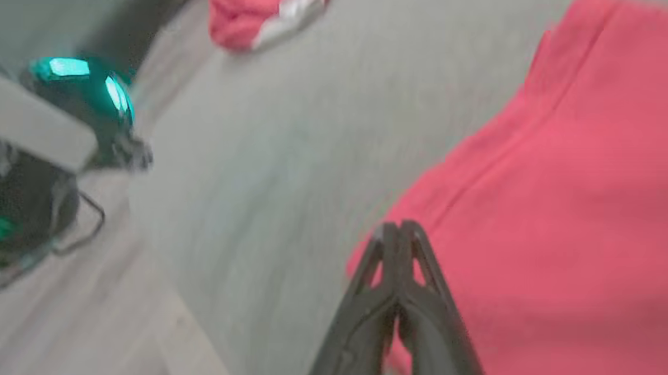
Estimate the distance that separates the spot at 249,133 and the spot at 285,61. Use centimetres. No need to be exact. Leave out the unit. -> 10
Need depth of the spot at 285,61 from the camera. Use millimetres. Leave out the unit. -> 439
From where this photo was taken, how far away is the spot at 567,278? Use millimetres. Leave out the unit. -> 158
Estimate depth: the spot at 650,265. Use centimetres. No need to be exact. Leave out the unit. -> 14
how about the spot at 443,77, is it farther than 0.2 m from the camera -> yes
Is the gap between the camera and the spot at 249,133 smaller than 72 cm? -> yes
